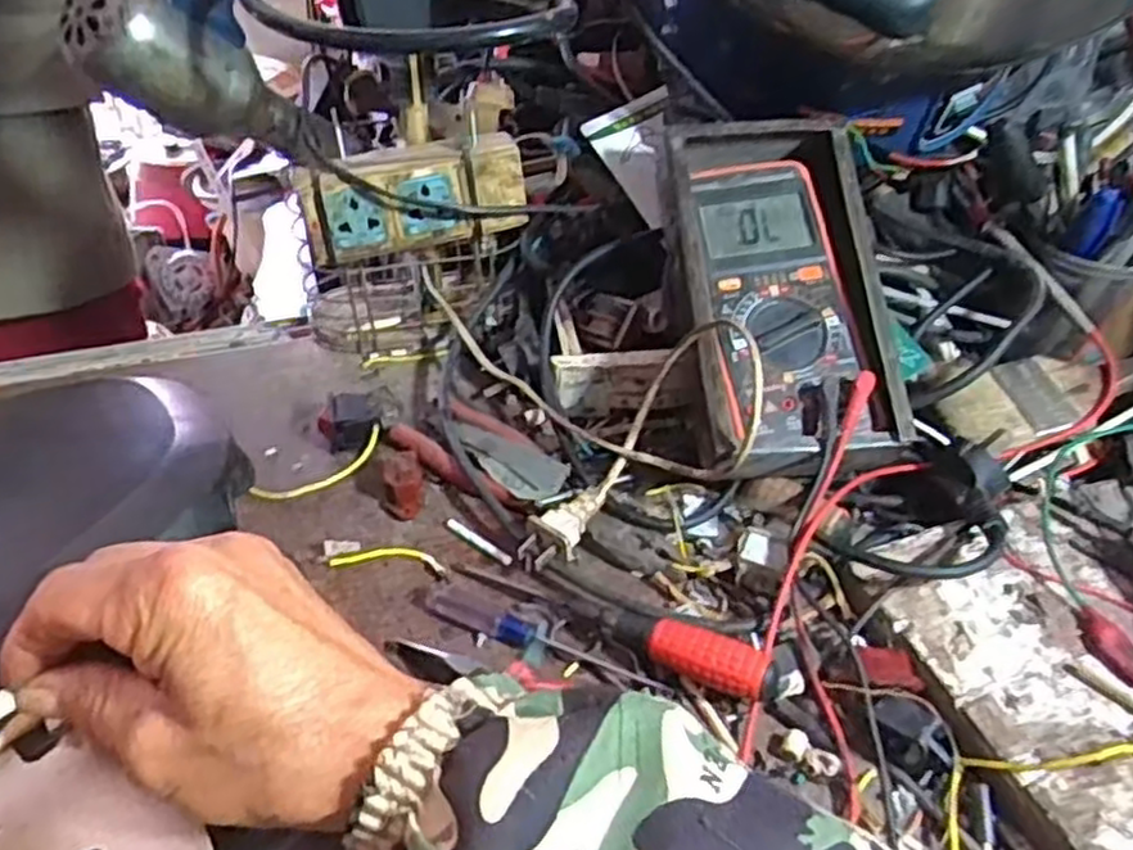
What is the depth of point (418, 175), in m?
0.527
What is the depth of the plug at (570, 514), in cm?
48.2
